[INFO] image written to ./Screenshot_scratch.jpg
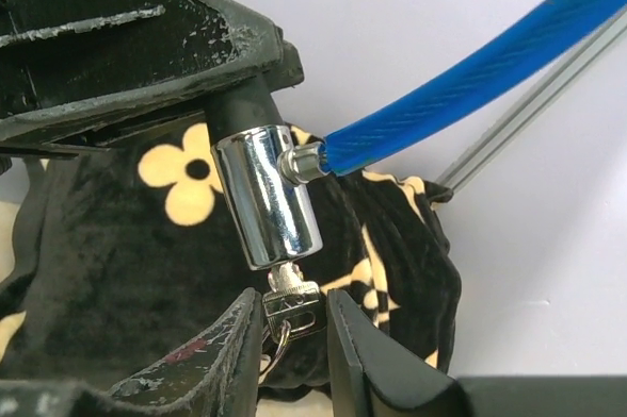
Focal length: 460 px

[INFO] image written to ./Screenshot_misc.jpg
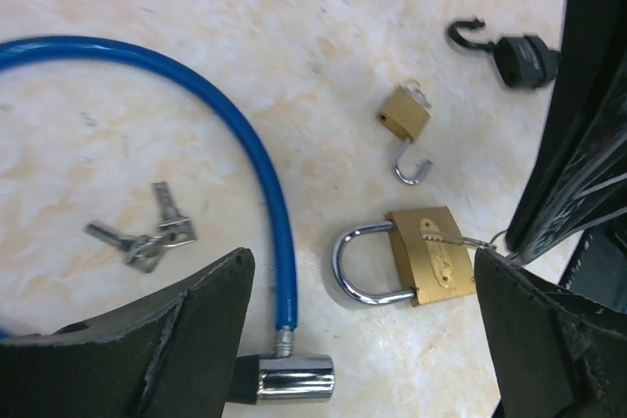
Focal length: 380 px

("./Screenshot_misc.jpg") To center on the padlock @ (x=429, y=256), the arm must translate right.
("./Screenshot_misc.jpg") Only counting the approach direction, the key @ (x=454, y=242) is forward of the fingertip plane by 7 cm.
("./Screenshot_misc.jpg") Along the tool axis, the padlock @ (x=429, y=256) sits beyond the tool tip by 6 cm.
